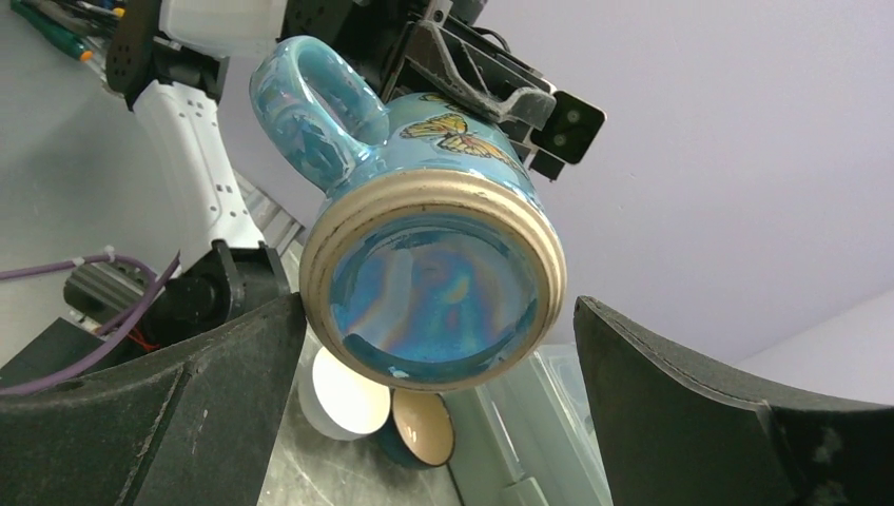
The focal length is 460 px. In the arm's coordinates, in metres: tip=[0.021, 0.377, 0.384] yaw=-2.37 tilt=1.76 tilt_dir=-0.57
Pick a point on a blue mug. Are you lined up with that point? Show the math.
Blue mug: at (432, 278)
Where the gripper would land, going straight down: (437, 308)
Error right in the picture ≈ -0.010 m
Error up in the picture ≈ 0.001 m
Picture right, in the arm's axes = (cos(yaw), sin(yaw)) = (cos(-2.37), sin(-2.37)) = (-0.717, -0.697)
Picture up, in the arm's axes = (-sin(yaw), cos(yaw)) = (0.697, -0.717)
Move = error right · picture right + error up · picture up = -0.010 · (-0.717, -0.697) + 0.001 · (0.697, -0.717) = (0.008, 0.006) m
New position = tip + move = (0.021, 0.377) + (0.008, 0.006) = (0.029, 0.383) m
Length of the move = √(0.008² + 0.006²) = 0.010 m
Lined up (within 0.02 m)? 0.010 < 0.02, so yes
